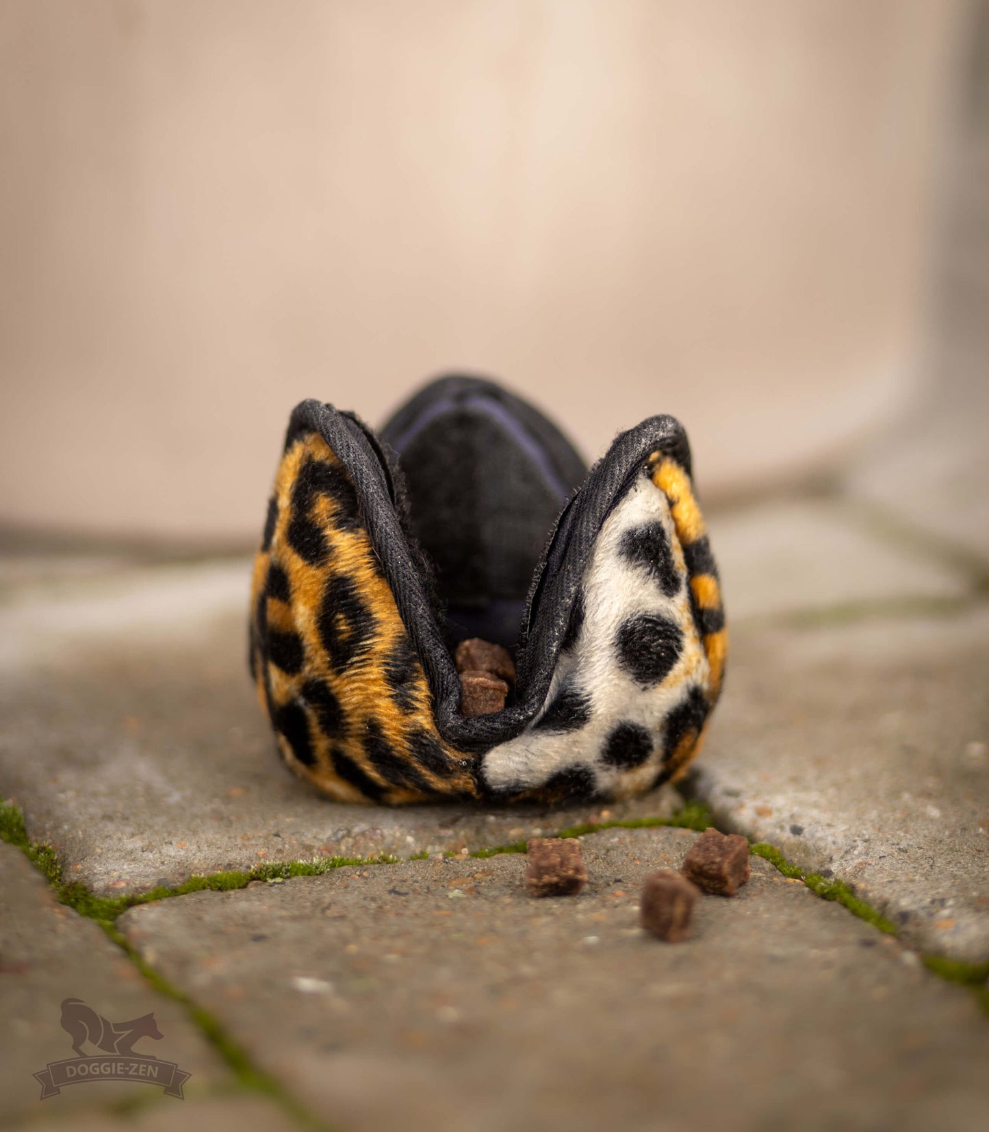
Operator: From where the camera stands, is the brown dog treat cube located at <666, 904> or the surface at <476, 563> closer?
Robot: The brown dog treat cube located at <666, 904>.
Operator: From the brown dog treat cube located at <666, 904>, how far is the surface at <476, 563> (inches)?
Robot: 6.2 inches.
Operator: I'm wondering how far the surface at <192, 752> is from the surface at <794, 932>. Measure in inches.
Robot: 6.6 inches.
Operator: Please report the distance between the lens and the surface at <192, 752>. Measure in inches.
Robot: 16.8 inches.
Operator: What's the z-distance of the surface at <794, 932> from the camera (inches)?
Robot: 12.9 inches.
